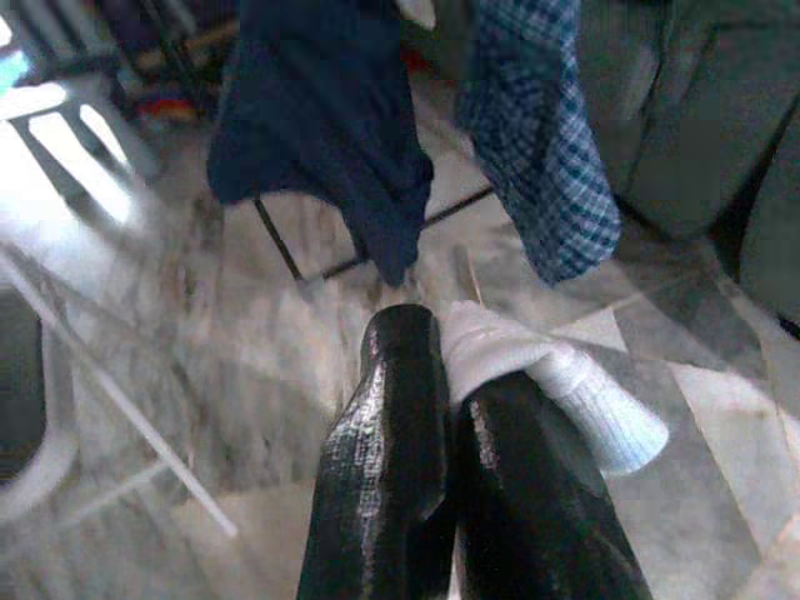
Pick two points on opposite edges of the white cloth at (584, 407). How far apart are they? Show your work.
True span ≈ 3.5 cm
Edges: (441, 343), (666, 445)
Span in the image = √((666 − 441)² + (445 − 343)²) = 247 px
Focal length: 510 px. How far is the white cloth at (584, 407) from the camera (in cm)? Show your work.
Depth = focal length × true span ÷ span in the image = 510 × 3.5 ÷ 247 = 7.2 cm
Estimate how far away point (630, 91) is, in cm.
77.1
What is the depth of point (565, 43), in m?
0.402
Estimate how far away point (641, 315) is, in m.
0.889
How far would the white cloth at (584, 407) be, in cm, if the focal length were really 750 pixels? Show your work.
Depth = focal length × true span ÷ span in the image = 750 × 3.5 ÷ 247 = 10.6 cm
